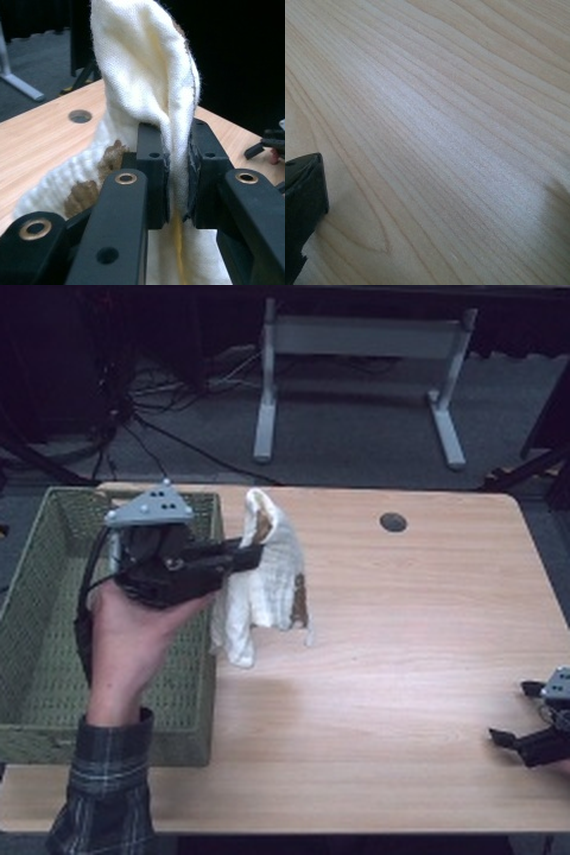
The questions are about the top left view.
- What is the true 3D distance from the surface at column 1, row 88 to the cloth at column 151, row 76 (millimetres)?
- Around 1940 millimetres
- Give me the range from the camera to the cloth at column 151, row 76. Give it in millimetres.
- Around 109 millimetres
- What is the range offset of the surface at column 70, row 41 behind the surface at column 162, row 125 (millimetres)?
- Around 1388 millimetres
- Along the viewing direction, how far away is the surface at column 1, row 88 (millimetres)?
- Around 1767 millimetres
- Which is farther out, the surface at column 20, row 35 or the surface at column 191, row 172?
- The surface at column 20, row 35
